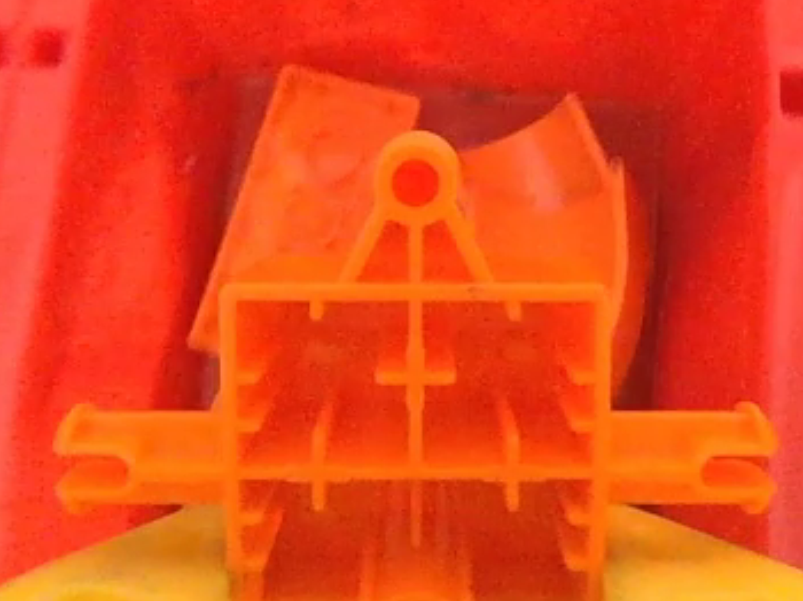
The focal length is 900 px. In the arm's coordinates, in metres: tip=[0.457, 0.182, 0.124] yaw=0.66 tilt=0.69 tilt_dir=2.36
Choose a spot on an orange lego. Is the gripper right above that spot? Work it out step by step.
Orange lego: pixel (421, 427)
Spot straight below the gripper: (432, 549)
Error right in the image: about 0.001 m
Error up in the image: about 0.013 m
Image right, in the arm's axes = (cos(yaw), sin(yaw)) = (cos(0.66), sin(0.66)) = (0.790, 0.613)
Image up, in the arm's axes = (-sin(yaw), cos(yaw)) = (-0.613, 0.790)
Move = error right * image right + error up * image up = 0.001 * (0.790, 0.613) + 0.013 * (-0.613, 0.790) = (-0.007, 0.011) m
New position = tip + move = (0.457, 0.182) + (-0.007, 0.011) = (0.450, 0.193) m
Length of the move = sqrt((-0.007)^2 + 0.011^2) = 0.013 m
Lined up (within 0.02 m)? 0.013 < 0.02, so yes
